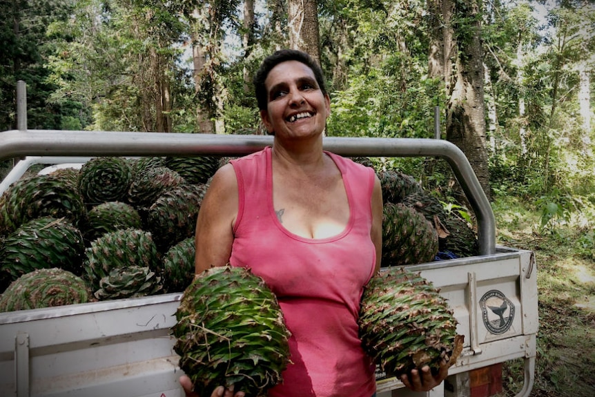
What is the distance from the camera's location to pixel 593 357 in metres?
5.16

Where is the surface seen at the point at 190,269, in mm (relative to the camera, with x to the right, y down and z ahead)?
(-520, 345, 2268)

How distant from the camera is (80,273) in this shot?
235 centimetres

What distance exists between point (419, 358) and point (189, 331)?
0.78 meters

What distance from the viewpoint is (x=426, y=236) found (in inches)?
104

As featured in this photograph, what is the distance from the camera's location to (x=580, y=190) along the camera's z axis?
12180mm

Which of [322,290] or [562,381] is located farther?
[562,381]

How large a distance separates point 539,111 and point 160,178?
47.0 feet

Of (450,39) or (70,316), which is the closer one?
(70,316)

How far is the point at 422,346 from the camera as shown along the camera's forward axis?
1.61 m

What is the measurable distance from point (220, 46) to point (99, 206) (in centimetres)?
1148

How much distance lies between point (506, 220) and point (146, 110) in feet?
41.6

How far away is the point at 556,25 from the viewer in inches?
703

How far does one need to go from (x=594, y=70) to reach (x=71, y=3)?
97.5 feet

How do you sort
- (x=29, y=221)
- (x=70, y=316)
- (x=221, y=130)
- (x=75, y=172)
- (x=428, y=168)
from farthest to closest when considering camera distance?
(x=221, y=130) → (x=428, y=168) → (x=75, y=172) → (x=29, y=221) → (x=70, y=316)

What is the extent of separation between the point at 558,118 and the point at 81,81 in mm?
21043

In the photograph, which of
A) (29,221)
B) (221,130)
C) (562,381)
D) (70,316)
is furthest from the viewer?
(221,130)

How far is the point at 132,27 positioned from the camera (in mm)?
17188

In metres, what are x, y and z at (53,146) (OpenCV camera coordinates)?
(-1.01, -0.22, 1.93)

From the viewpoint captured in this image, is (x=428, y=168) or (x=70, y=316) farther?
(x=428, y=168)

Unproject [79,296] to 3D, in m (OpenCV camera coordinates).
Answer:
(-0.91, 0.41, 1.96)

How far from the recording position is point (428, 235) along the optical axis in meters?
2.66

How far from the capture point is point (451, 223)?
10.1 ft
